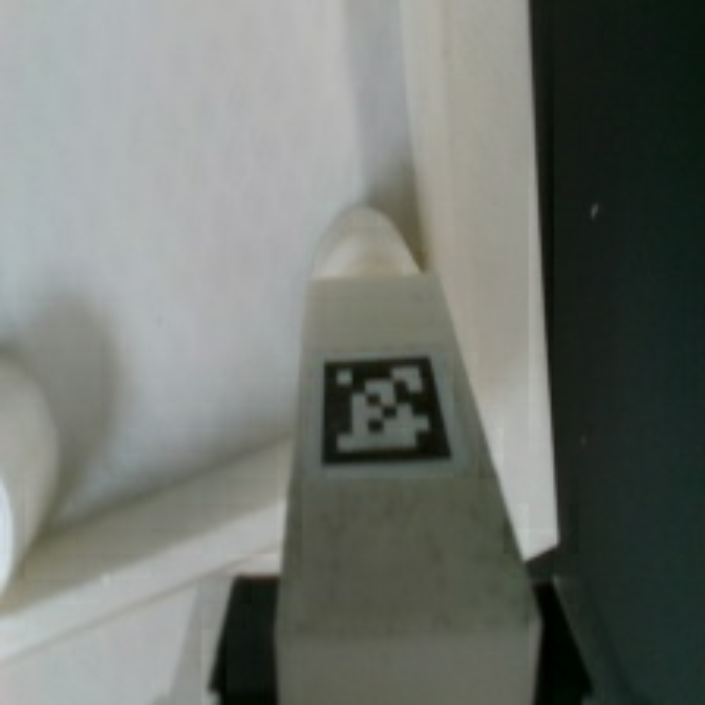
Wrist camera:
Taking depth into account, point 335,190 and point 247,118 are 1.1 inches apart.
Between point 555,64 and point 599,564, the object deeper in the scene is point 599,564.
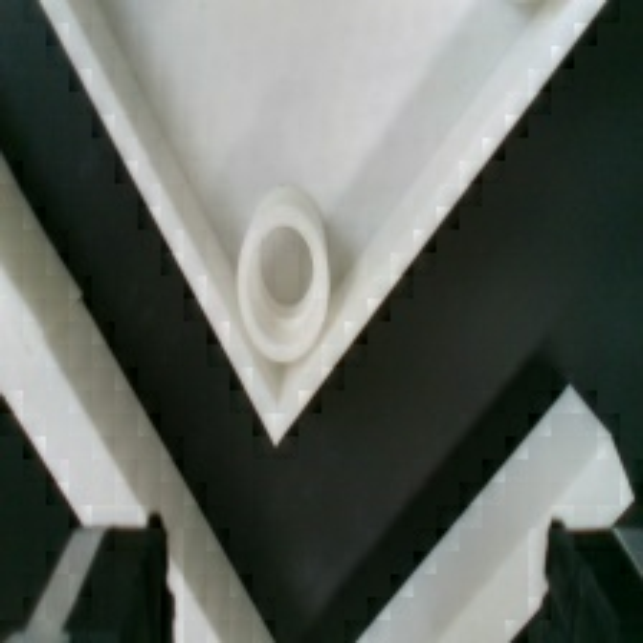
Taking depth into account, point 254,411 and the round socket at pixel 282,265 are 1.5 inches apart.
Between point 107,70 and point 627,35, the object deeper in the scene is point 627,35.
